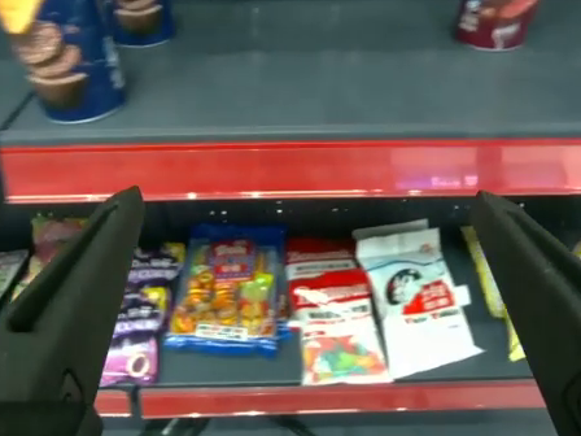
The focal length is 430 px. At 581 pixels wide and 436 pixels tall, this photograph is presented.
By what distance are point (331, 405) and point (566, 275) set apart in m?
0.566

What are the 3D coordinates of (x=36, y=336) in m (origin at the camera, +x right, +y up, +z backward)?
(-0.045, -0.021, -0.074)

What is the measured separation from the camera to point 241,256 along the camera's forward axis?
2.303ft

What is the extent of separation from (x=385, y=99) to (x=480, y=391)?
48.2 centimetres

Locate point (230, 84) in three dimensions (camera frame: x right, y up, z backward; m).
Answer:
(-0.050, 0.111, -0.355)

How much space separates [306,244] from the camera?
2.473ft

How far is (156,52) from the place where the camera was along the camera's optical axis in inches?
16.00

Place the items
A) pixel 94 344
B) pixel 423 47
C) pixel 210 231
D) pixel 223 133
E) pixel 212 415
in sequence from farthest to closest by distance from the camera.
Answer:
pixel 210 231, pixel 212 415, pixel 423 47, pixel 223 133, pixel 94 344

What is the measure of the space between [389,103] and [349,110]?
3.5 cm

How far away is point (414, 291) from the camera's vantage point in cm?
65.3

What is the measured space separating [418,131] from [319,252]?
0.448 meters

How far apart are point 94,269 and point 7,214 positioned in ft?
2.653

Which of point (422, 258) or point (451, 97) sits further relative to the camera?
point (422, 258)

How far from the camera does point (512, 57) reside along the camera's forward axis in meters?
0.394

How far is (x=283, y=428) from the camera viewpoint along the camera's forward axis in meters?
0.930

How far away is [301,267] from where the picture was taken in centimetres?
70.1

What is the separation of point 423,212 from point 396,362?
28.7 centimetres

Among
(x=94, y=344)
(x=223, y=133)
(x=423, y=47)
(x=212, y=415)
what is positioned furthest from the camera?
(x=212, y=415)

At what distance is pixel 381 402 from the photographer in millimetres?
611

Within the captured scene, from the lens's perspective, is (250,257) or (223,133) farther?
(250,257)

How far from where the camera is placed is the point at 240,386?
58.8 cm

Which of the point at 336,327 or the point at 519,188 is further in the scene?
the point at 336,327

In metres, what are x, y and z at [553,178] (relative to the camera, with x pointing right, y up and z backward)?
(0.190, 0.028, -0.312)
